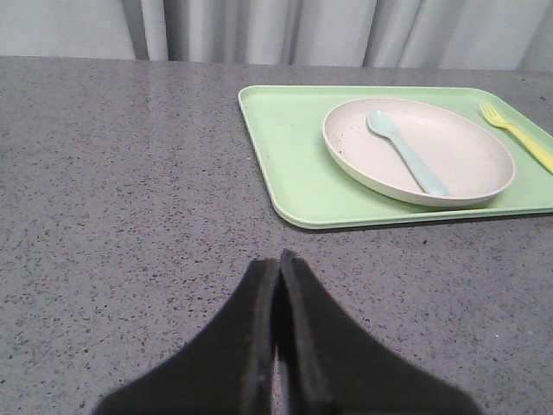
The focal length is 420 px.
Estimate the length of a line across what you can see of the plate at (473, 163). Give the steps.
True size ≈ 19.2 cm
Edge pixels: (323, 124), (511, 181)
Size in pixels = sqrt((511 - 323)^2 + (181 - 124)^2) = 196 px
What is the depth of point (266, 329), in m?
0.082
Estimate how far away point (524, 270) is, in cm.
35.4
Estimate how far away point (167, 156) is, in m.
0.425
